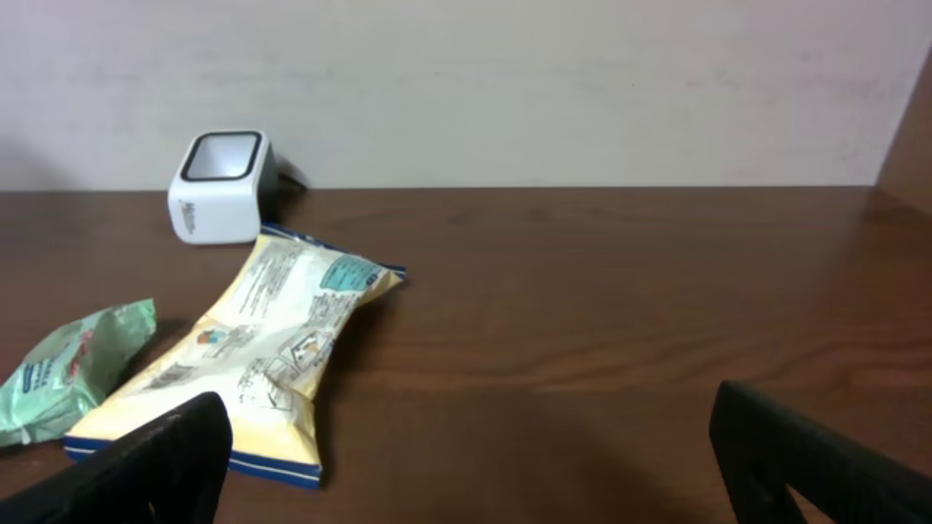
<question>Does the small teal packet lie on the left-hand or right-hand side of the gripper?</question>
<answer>left</answer>
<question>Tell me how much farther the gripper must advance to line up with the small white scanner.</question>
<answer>0.379 metres</answer>
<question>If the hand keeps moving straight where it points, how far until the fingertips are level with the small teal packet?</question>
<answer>0.145 metres</answer>
